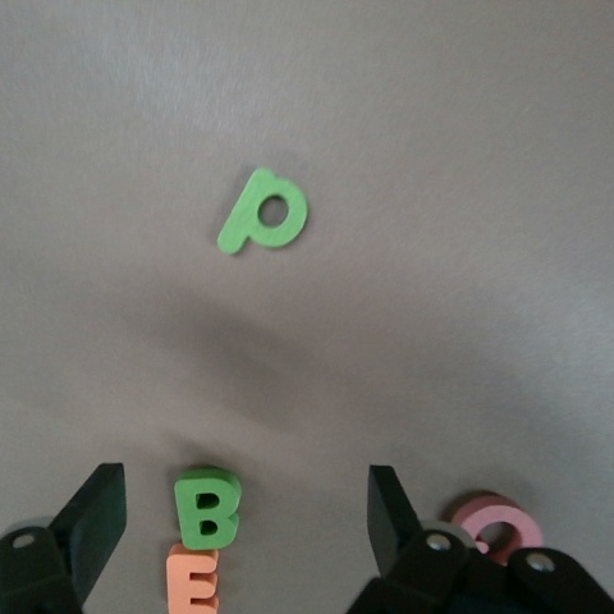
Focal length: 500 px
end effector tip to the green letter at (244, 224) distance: 94 mm
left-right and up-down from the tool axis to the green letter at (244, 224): 1 mm left / 92 mm up
